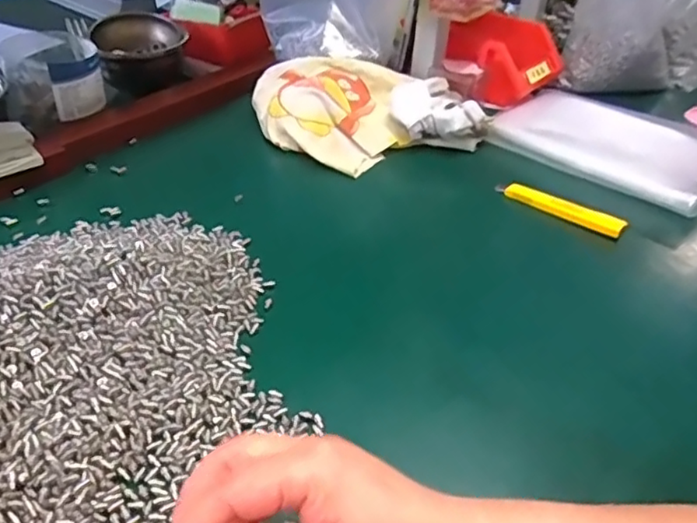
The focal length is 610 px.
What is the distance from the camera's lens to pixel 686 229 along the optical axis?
0.60m

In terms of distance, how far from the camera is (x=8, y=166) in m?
0.57

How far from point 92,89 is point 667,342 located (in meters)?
0.67

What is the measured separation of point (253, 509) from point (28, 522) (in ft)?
0.53

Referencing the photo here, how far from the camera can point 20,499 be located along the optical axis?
0.33m

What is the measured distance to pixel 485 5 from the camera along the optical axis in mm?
713

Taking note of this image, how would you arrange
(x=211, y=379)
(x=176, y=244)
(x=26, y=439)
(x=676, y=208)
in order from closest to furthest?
(x=26, y=439) → (x=211, y=379) → (x=176, y=244) → (x=676, y=208)

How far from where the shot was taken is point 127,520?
13.08 inches

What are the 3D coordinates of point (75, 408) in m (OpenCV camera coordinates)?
(-0.173, 0.093, 0.383)

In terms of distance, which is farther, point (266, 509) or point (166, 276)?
point (166, 276)

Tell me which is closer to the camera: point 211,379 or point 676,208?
point 211,379

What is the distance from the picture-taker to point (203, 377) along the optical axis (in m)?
0.41

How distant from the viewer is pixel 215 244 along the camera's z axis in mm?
532

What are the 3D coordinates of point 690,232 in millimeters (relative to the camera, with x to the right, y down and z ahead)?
(327, -28, 601)

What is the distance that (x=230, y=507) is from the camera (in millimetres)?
249

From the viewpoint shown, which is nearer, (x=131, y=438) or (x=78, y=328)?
(x=131, y=438)

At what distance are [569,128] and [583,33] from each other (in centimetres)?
22.5

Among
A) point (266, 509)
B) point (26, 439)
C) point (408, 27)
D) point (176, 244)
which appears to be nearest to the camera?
point (266, 509)

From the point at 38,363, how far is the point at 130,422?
0.277 ft

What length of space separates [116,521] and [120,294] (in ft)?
0.55

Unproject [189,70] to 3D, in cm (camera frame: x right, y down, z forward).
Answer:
(-20.9, -25.0, 79.7)

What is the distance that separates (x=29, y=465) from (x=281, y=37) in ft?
2.00

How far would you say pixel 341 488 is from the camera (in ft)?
0.82
